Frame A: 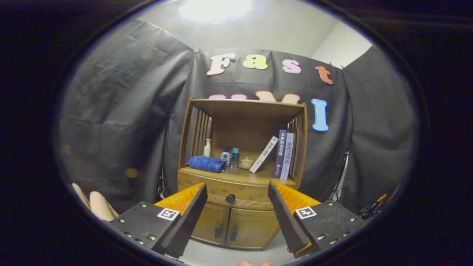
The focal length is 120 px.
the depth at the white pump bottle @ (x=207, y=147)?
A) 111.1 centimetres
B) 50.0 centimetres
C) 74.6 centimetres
C
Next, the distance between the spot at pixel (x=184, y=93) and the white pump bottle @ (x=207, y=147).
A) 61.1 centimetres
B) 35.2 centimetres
A
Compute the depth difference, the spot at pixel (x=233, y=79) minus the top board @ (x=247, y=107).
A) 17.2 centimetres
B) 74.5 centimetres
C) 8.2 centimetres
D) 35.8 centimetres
D
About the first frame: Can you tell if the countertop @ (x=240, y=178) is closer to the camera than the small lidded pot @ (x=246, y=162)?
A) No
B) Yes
B
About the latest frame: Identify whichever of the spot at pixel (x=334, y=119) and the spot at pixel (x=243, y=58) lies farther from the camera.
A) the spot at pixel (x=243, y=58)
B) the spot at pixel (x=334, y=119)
A
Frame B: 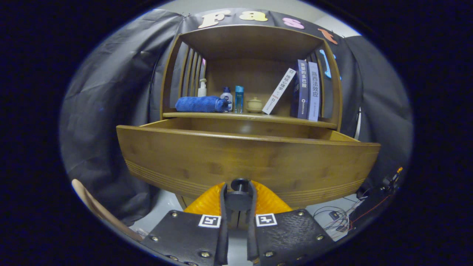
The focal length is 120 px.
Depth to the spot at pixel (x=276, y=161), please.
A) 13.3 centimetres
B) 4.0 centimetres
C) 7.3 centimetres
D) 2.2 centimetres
A
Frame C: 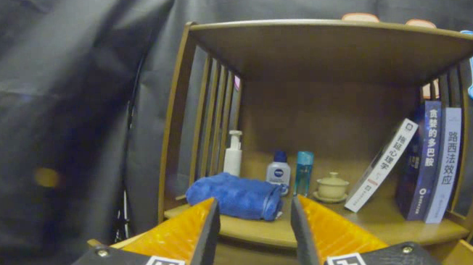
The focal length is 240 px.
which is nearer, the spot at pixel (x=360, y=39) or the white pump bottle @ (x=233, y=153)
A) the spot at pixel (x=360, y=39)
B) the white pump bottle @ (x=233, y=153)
A
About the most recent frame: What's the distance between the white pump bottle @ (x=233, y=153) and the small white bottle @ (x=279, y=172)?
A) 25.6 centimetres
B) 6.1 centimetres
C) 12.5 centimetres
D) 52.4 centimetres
C
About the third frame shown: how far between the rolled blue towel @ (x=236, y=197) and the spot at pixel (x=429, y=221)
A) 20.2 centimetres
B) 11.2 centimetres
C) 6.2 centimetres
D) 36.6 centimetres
D
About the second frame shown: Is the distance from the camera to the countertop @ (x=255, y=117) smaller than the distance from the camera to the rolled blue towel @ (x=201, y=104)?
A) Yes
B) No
A
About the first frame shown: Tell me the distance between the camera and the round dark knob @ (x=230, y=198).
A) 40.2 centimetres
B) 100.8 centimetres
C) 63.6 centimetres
A
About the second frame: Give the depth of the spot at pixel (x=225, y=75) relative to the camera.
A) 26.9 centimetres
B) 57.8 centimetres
B
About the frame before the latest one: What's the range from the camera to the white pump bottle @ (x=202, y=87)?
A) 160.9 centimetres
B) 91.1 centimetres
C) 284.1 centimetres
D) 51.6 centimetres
D
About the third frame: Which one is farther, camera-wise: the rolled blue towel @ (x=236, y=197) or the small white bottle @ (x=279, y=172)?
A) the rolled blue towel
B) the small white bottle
B
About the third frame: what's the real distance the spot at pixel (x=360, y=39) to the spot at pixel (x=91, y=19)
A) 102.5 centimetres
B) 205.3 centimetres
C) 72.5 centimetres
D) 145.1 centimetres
C
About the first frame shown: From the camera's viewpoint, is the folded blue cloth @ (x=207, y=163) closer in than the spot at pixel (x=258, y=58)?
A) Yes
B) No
A
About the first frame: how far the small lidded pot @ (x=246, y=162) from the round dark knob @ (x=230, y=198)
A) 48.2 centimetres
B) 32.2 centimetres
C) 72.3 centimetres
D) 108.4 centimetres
B
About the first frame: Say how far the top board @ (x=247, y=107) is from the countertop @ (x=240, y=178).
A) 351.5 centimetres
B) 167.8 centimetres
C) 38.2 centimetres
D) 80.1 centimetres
C
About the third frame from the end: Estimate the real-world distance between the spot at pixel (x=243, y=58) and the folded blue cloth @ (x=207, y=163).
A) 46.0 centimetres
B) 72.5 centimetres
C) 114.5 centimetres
C
